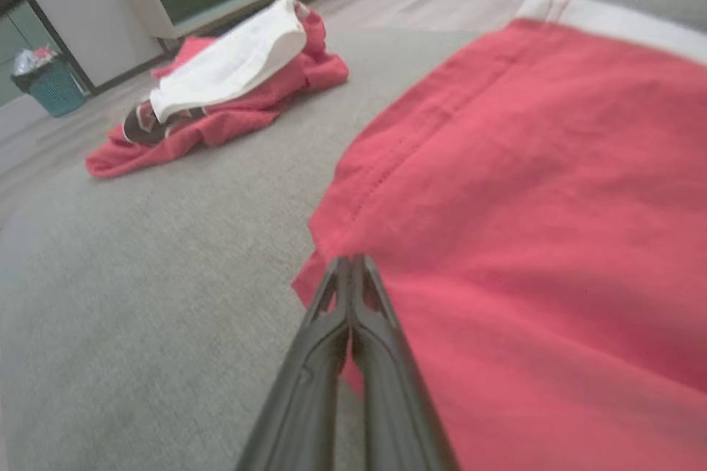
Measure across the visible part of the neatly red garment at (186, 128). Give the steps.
Physical size ≈ 21.6 cm
Edge pixels: (103, 177), (326, 47)
Apparent size = √((326 − 103)² + (177 − 47)²) = 258 px
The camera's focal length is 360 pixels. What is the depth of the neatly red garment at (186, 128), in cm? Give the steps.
Depth = focal length × physical size / apparent size = 360 × 21.6 / 258 = 30.1 cm
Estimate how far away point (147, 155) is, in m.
0.282
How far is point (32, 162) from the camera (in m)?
1.479
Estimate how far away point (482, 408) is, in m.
0.080
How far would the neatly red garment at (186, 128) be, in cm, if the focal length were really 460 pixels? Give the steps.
Depth = focal length × physical size / apparent size = 460 × 21.6 / 258 = 38.5 cm
